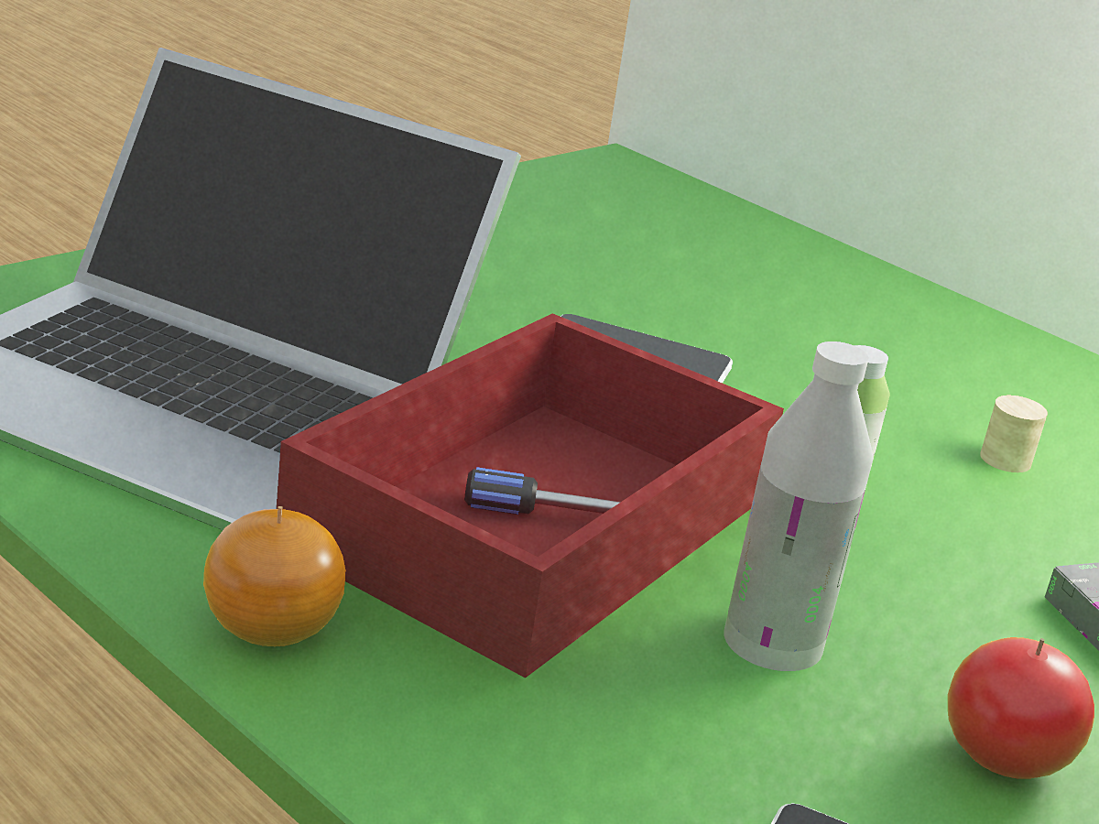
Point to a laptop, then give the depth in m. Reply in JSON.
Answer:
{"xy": [246, 286], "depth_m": 1.308}

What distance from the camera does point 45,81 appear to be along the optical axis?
182.88 inches

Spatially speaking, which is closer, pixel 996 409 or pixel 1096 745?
pixel 1096 745

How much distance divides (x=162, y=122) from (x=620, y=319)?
41.9cm

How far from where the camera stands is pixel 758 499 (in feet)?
3.291

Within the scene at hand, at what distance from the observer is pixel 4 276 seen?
4.509 ft

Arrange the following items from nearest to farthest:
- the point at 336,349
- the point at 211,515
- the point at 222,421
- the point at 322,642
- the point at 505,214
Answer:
the point at 322,642 < the point at 211,515 < the point at 222,421 < the point at 336,349 < the point at 505,214

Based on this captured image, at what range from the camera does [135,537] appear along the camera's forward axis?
106.4 centimetres

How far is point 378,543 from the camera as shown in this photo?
3.361ft

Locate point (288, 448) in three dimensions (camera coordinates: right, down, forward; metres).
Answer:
(-0.162, 0.022, 1.044)

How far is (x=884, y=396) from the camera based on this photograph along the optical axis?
124.4 centimetres

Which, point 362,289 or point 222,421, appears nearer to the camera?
point 222,421

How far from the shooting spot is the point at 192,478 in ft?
3.654

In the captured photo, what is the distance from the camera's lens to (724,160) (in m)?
1.798

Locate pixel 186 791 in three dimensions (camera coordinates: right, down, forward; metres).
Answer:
(-0.476, 0.497, 2.204)

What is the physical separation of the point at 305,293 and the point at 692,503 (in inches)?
14.53

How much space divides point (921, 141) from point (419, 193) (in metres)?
0.584

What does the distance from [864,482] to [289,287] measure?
51.3 cm

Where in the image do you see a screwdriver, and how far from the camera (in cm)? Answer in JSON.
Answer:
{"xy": [521, 494], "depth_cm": 113.3}
